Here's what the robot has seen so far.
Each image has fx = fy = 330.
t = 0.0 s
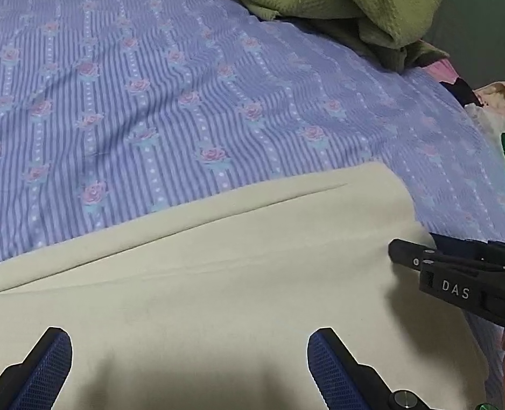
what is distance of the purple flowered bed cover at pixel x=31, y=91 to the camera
about 276 millimeters
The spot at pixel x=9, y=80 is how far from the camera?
about 281 millimeters
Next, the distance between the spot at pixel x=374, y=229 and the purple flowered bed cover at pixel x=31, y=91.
about 355 millimeters
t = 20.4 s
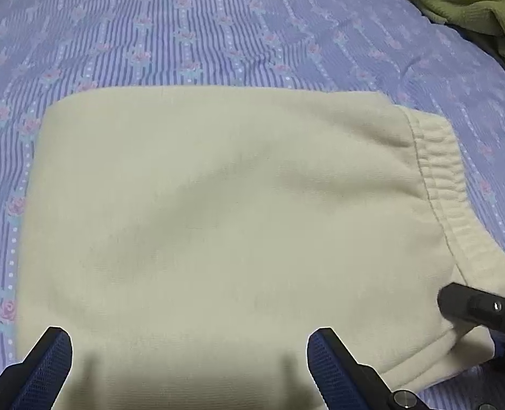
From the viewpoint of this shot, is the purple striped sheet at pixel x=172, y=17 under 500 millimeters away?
yes
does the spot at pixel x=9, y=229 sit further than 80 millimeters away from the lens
yes
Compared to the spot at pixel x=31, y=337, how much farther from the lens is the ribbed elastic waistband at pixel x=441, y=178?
about 88 millimeters
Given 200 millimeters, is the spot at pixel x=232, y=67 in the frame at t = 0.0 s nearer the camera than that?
no
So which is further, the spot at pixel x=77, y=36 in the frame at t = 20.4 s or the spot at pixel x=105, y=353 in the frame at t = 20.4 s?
the spot at pixel x=77, y=36 in the frame at t = 20.4 s
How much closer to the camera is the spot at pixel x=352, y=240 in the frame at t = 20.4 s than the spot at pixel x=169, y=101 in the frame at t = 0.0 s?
111 millimeters
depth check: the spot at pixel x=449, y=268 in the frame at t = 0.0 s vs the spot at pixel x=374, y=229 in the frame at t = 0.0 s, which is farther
the spot at pixel x=374, y=229 in the frame at t = 0.0 s
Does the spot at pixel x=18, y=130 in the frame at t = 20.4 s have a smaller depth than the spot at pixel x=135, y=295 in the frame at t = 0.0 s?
no
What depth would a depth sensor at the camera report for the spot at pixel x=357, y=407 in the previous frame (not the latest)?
about 73 millimeters
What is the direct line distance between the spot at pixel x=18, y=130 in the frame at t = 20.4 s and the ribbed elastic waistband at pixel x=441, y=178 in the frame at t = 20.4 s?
about 365 millimeters
